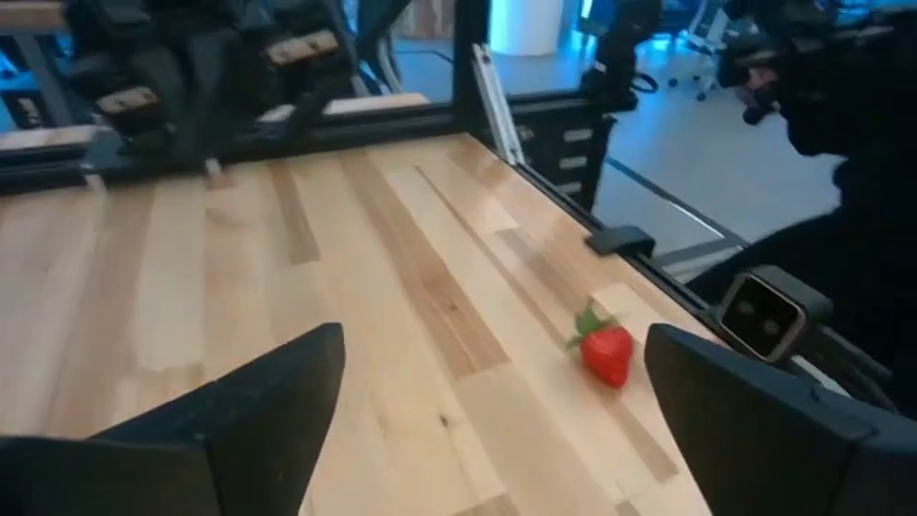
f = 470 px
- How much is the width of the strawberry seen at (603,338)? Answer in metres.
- 0.040 metres.
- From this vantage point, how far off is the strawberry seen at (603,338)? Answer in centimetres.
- 27.4 centimetres.
